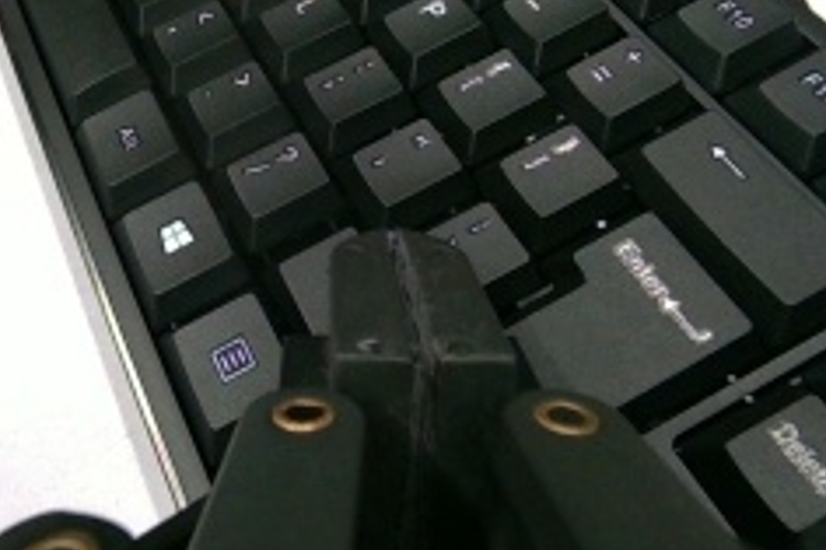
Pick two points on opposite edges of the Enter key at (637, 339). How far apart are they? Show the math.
Physical span: about 2.1 cm
Edge pixels: (581, 276), (688, 396)
Apparent span = sqrt((688 - 581)^2 + (396 - 276)^2) = 161 px
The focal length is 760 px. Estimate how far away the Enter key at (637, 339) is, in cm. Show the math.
Depth = focal length * physical span / apparent span = 760 * 2.1 / 161 = 9.9 cm
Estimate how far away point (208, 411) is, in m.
0.109
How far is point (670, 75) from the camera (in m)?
0.122
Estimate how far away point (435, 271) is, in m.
0.085
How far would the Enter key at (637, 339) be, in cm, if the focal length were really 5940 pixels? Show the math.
Depth = focal length * physical span / apparent span = 5940 * 2.1 / 161 = 77.5 cm
